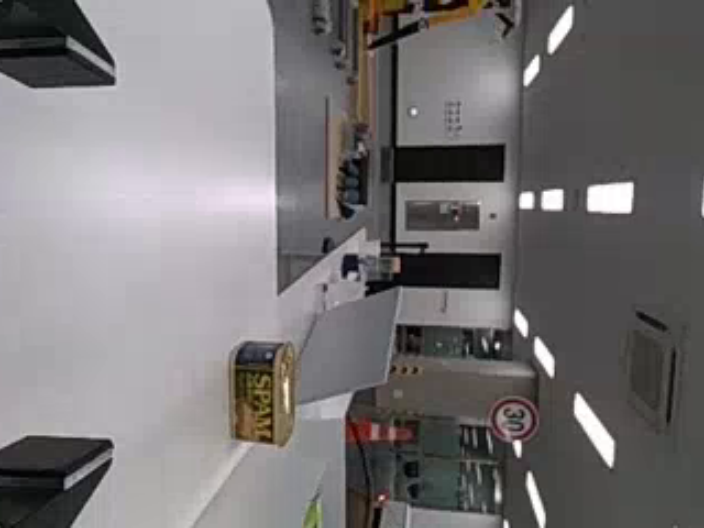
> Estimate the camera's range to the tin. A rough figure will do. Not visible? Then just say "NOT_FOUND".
0.4 m
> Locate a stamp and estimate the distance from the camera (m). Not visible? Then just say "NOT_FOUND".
NOT_FOUND
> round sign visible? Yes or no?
yes
